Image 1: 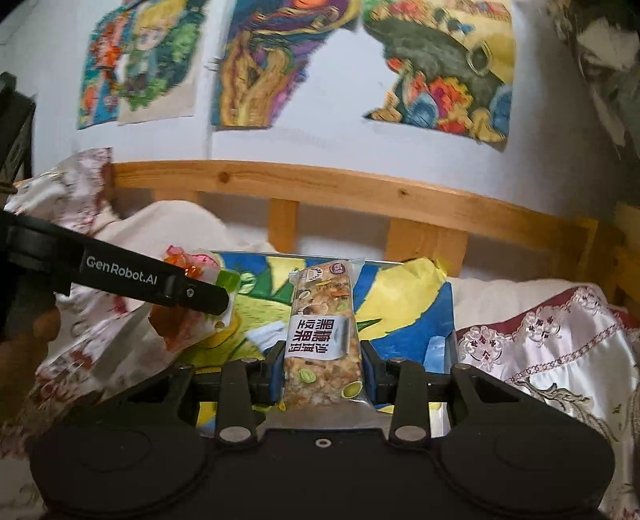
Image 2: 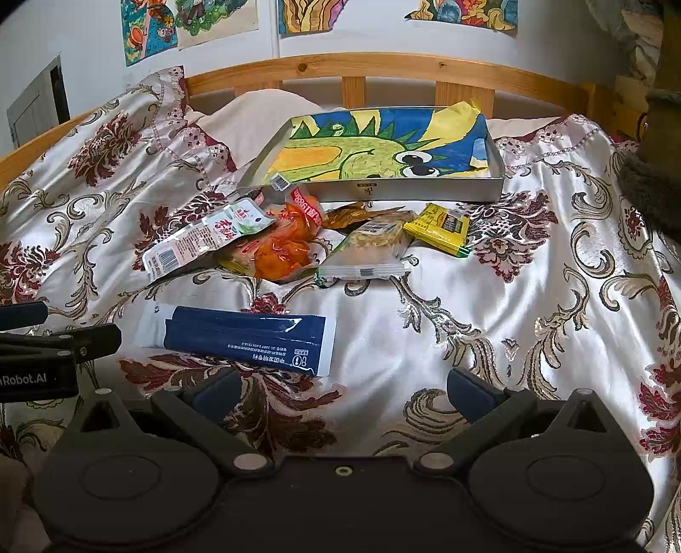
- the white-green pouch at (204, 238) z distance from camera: 32.8 centimeters.
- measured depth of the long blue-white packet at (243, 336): 22.8 centimeters.
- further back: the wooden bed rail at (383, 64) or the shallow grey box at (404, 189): The wooden bed rail.
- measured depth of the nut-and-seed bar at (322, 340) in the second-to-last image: 13.1 centimeters.
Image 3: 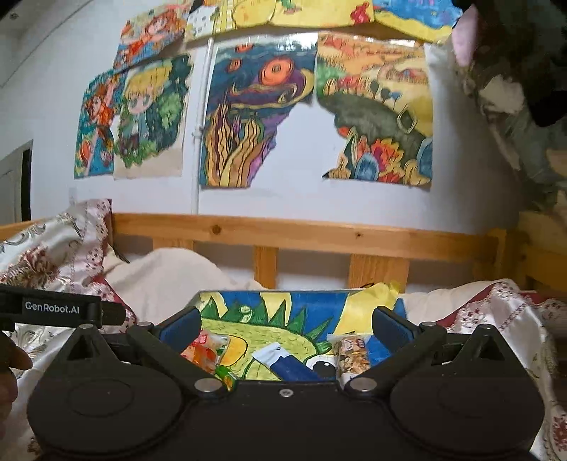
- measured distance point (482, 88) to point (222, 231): 58.4 centimeters.
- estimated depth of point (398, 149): 49.6 centimeters.
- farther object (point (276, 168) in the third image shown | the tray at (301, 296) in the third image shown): Point (276, 168) in the third image shown.
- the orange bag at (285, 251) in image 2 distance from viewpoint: 26.8 centimeters.
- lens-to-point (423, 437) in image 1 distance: 5.4 centimeters.
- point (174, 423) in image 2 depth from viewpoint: 6.6 centimeters.
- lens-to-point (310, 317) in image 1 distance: 14.3 centimeters.
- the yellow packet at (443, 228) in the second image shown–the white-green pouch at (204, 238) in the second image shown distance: 25.0 centimeters.
